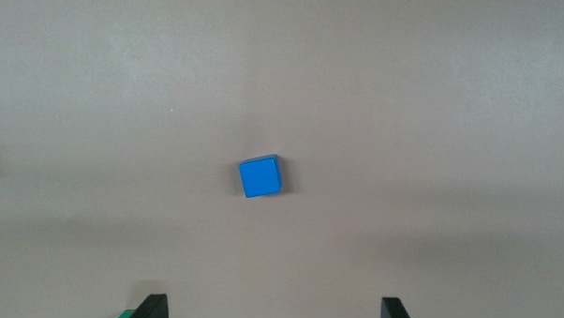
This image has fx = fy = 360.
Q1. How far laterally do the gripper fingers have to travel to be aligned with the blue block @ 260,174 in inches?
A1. left by 1.7

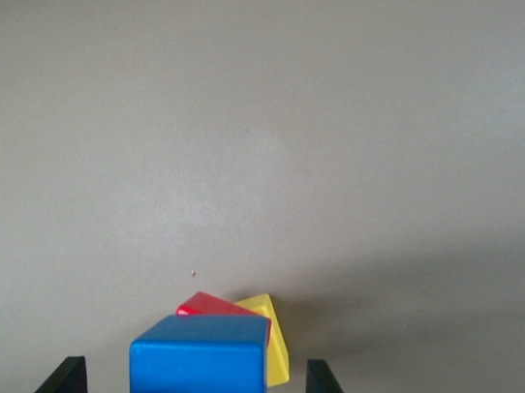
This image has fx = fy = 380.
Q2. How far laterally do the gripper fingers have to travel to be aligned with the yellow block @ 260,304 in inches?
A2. right by 1.4

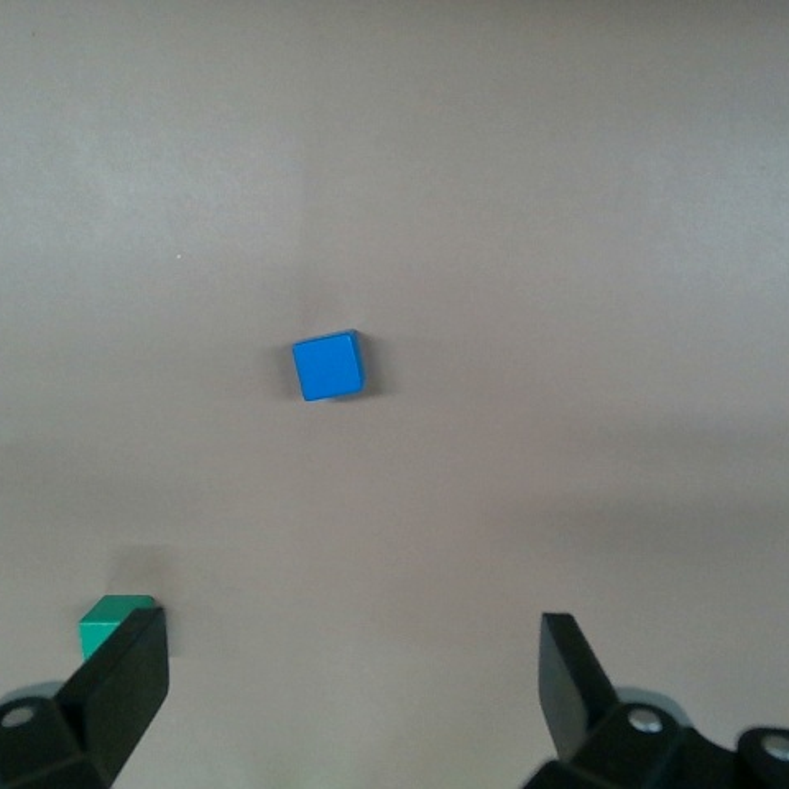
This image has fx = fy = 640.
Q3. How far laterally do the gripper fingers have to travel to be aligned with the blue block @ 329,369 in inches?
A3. left by 1.8

